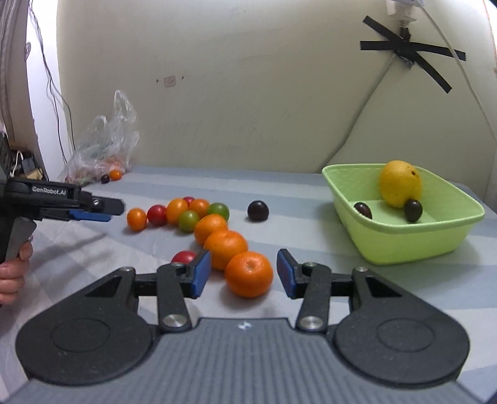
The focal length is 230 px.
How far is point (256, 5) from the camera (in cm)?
34.2
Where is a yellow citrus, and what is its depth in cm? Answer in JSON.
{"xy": [400, 182], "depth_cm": 24.6}
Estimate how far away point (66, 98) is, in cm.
65.0
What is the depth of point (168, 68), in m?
0.47
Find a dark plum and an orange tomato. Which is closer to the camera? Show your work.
Dark plum: pixel (258, 210), depth ≈ 29.1 cm
Orange tomato: pixel (116, 175), depth ≈ 53.6 cm
Comparison: 29.1 < 53.6
Answer: dark plum
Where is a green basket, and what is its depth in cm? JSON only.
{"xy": [404, 245], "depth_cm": 16.5}
